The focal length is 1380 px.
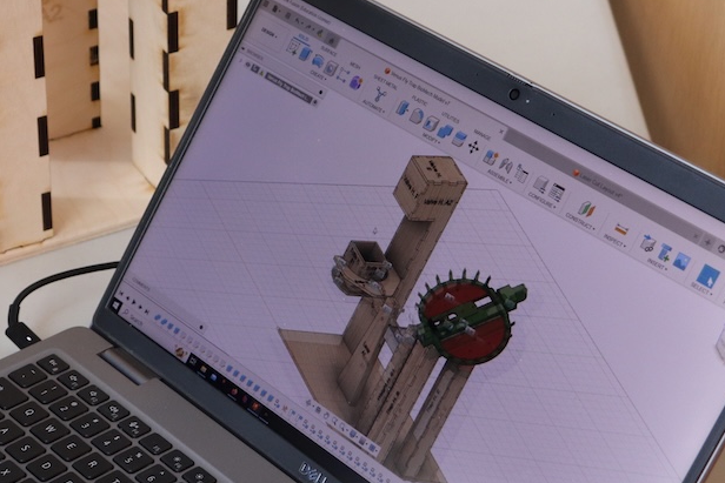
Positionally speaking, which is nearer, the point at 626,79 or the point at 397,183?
the point at 397,183

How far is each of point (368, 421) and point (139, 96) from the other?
1.05ft

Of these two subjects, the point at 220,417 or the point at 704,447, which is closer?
the point at 704,447

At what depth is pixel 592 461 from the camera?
22.8 inches

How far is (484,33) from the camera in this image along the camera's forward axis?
1.05 metres

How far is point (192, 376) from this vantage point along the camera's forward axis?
27.1 inches

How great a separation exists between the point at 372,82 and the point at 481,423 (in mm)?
170

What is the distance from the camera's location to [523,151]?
0.61 meters

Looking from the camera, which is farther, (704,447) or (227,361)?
(227,361)

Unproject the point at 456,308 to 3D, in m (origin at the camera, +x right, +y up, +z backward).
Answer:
(0.04, -0.03, -0.61)

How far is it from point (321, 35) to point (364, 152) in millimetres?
67

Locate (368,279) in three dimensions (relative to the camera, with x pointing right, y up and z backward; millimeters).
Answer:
(3, -17, -642)

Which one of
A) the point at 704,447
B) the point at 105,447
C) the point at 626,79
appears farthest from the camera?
the point at 626,79

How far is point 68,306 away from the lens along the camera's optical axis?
774 mm

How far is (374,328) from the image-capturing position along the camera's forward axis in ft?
2.09

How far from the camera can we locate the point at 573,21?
107cm

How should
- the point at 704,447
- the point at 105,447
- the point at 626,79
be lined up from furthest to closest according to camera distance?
the point at 626,79
the point at 105,447
the point at 704,447

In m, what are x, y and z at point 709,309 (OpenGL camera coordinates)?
(0.14, -0.03, -0.56)

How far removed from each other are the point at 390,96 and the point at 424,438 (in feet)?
0.53

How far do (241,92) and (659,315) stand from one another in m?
0.25

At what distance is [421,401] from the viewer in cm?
62

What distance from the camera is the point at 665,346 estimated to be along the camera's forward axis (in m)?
0.57

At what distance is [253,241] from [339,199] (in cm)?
5
